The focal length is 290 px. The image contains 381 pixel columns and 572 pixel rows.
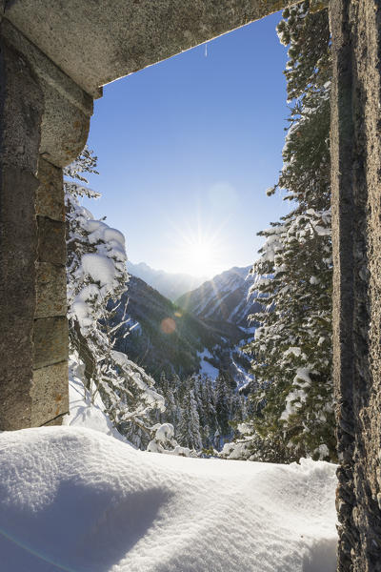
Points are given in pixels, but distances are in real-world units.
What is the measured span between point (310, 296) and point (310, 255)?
67 cm

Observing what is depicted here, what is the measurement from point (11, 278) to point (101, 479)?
1218mm

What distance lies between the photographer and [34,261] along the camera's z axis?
1846 mm

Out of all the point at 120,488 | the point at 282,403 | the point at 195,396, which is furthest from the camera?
the point at 195,396

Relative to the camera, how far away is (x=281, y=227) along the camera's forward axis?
17.5 ft

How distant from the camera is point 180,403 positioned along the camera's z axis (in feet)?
145

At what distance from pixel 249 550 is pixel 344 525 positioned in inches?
12.8

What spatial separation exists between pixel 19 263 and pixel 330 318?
3398 mm

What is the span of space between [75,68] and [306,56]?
427 centimetres

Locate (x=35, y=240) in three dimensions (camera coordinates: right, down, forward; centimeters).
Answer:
(-98, -29, 185)

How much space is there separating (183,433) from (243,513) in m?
38.2

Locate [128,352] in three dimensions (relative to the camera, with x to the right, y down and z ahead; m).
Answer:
(-13.11, 13.91, 61.53)

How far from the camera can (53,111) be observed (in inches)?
81.5

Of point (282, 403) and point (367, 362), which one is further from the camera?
point (282, 403)

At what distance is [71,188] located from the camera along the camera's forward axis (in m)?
7.91

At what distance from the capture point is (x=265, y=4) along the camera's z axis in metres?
1.62

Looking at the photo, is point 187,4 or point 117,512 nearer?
point 117,512

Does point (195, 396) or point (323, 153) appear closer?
point (323, 153)

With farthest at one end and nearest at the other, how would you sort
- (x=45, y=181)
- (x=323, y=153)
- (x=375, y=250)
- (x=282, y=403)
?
1. (x=323, y=153)
2. (x=282, y=403)
3. (x=45, y=181)
4. (x=375, y=250)

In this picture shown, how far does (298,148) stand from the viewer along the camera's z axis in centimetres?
502

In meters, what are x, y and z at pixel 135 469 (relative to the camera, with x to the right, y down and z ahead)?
(-0.21, 0.69, 1.10)

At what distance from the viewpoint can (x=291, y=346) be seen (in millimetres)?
4270

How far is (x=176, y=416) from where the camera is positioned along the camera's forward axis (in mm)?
42438
